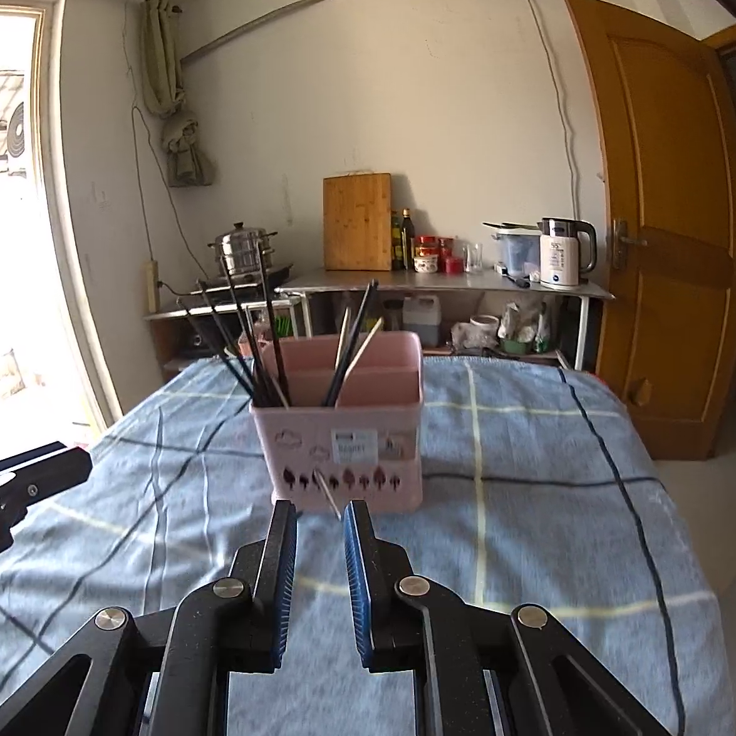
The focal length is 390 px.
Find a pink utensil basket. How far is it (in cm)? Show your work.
Pixel: (362, 443)
Opposite edges: (255, 421), (419, 421)
Span in the image = 419 - 255 = 164 px
Actual span ≈ 13.8 cm
Distance from the camera = focal length * actual span / span in the image = 390 * 13.8 / 164 = 32.8 cm
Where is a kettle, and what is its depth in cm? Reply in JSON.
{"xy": [561, 245], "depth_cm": 95.5}
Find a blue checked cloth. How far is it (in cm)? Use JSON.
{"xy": [526, 511], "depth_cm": 30.8}
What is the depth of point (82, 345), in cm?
135.7
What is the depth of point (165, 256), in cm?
159.1
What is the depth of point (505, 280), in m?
1.22
